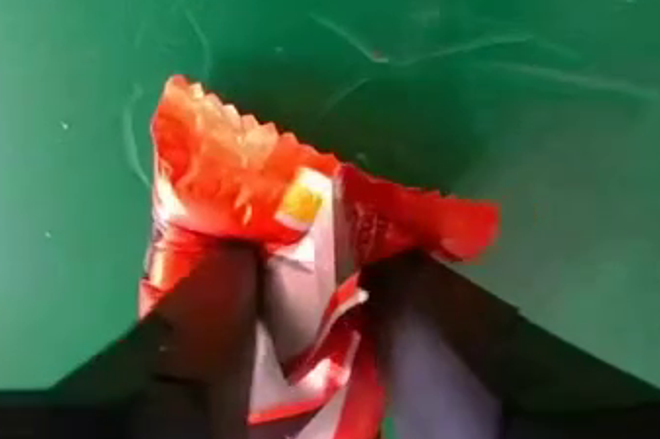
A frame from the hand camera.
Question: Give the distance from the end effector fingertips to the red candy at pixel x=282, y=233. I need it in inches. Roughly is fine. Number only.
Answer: 1

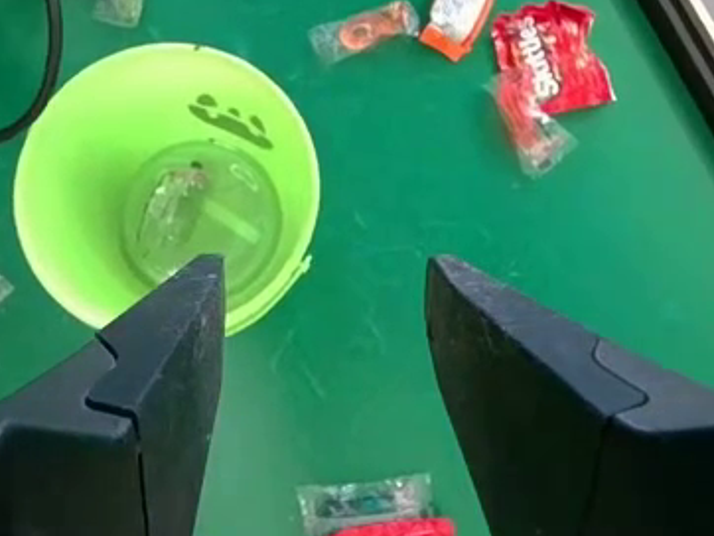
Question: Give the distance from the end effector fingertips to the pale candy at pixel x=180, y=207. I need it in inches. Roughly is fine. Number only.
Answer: 12

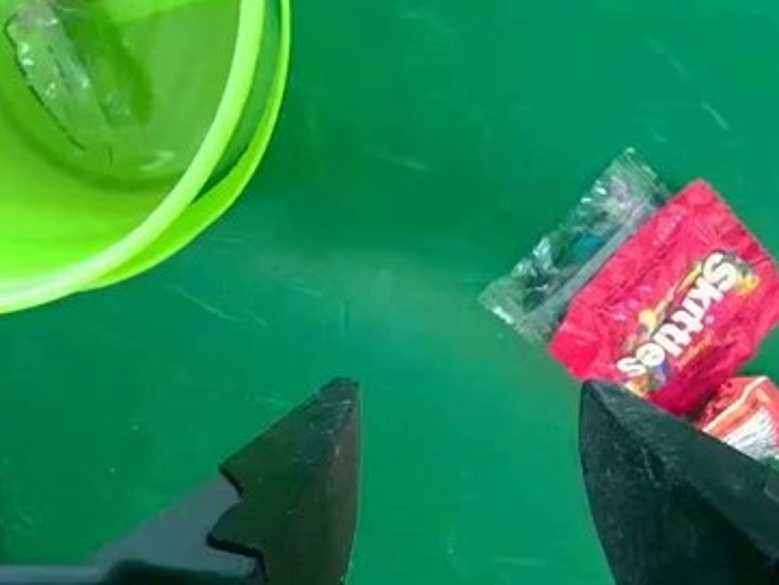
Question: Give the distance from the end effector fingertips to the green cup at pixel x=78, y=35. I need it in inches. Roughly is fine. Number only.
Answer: 8

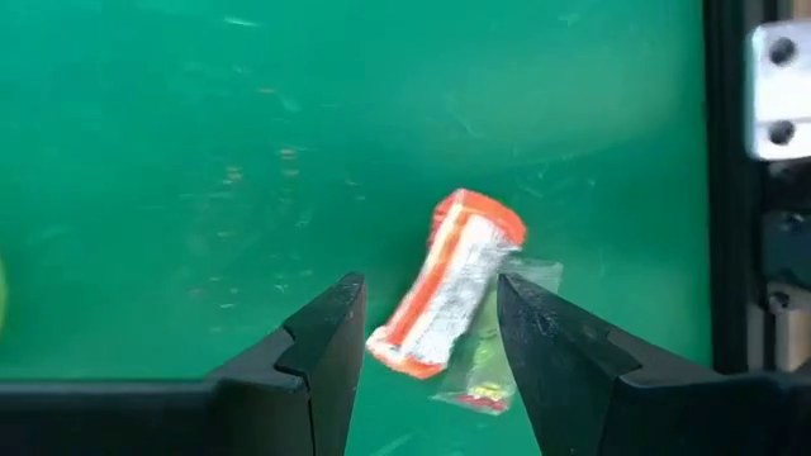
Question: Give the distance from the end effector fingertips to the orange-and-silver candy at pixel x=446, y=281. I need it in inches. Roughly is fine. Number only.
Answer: 2

